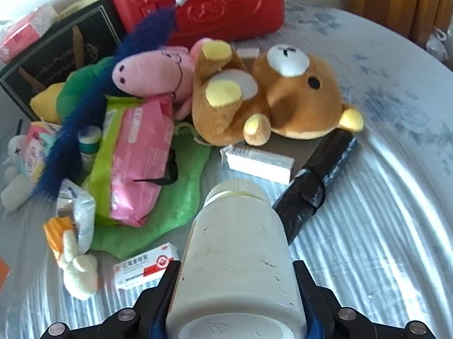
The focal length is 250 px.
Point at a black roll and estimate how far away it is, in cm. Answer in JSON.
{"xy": [318, 184], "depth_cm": 22.9}
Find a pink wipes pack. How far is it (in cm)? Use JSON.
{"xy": [141, 160], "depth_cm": 23.8}
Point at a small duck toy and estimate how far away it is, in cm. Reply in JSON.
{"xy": [77, 264], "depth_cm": 20.5}
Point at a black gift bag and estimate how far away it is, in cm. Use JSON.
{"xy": [56, 59], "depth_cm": 31.8}
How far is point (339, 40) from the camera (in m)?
0.388
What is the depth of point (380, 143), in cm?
27.1
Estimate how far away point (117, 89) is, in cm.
26.4
